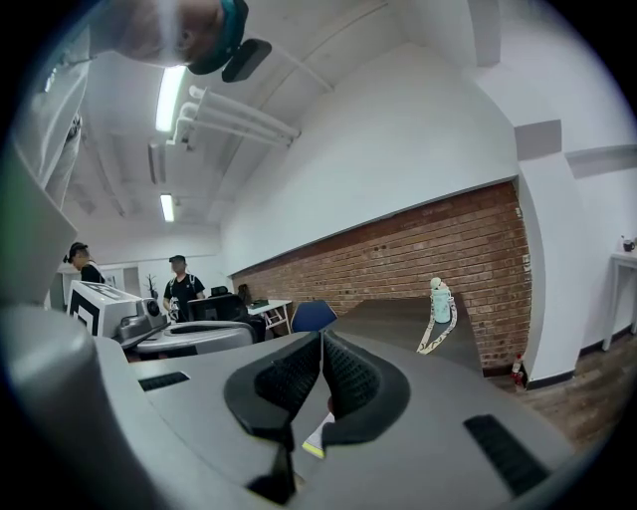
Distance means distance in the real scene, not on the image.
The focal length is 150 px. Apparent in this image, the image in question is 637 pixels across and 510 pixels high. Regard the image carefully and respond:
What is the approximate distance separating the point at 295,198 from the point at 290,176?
409 mm

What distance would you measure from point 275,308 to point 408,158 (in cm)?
291.0

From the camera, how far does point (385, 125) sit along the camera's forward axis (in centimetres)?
114.2

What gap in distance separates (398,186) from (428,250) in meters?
0.642

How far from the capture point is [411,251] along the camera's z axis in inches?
51.07

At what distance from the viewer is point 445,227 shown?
1.076 m

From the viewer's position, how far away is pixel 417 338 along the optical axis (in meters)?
0.657

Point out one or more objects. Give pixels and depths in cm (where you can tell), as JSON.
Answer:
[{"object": "blue chair", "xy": [314, 317], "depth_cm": 173.4}, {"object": "strap", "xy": [454, 318]}, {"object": "book", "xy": [316, 439]}]

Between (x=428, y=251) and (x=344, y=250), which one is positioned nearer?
(x=428, y=251)

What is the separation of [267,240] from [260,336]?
2012mm

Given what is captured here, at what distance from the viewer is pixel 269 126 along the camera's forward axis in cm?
182.3

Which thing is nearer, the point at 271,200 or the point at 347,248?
the point at 347,248

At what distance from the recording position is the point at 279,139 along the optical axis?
2.018 m

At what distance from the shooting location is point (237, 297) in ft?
3.216

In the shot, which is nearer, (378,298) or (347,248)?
(378,298)

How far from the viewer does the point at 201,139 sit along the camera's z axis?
6.298 feet

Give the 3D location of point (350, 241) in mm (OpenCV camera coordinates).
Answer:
(374, -183, 1740)

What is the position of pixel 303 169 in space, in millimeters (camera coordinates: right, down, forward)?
(-232, -1252, 1962)
